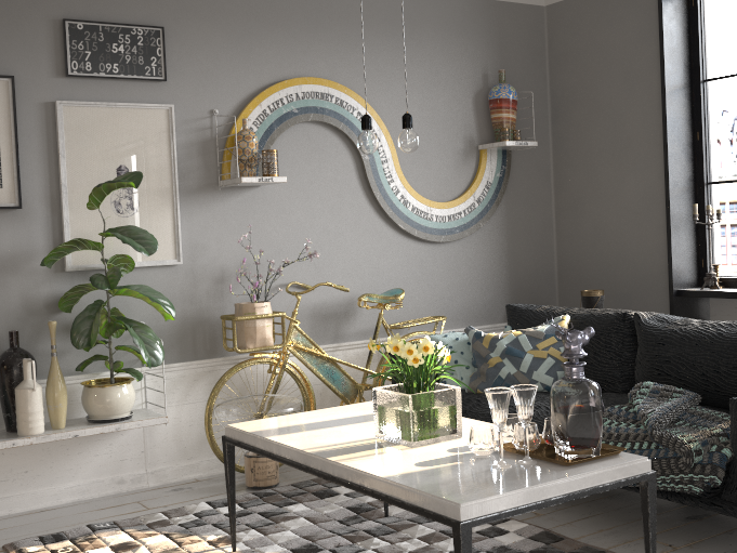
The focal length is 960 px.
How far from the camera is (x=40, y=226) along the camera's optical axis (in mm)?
4499

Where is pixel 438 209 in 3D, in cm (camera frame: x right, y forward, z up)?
(42, 570, 40)

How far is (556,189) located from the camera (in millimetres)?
6214

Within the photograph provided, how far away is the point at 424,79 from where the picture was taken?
18.6 ft

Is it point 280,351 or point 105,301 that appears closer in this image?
point 105,301

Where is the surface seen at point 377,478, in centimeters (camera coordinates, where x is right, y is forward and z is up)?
(3, 275, -58)

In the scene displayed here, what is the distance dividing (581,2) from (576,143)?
870 millimetres

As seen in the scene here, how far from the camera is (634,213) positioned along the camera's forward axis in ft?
18.6

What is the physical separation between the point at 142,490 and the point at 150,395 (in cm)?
46

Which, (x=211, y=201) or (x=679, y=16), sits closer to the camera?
(x=211, y=201)

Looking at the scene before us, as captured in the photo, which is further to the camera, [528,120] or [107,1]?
[528,120]

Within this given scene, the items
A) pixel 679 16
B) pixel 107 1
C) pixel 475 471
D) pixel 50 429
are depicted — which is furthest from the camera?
pixel 679 16

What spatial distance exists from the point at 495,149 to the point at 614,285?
1110mm

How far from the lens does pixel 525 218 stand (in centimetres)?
612

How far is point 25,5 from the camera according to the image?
4.44 metres

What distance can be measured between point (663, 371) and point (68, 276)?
9.06 ft

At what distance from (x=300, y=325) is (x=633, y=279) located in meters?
2.03

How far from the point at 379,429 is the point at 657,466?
1030 mm

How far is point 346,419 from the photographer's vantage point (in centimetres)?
361

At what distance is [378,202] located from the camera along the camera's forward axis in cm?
548

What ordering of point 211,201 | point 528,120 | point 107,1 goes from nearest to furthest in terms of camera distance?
point 107,1 → point 211,201 → point 528,120

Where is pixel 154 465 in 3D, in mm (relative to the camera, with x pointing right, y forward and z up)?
(-1067, 4809, -944)

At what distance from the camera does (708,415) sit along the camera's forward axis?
11.7 ft
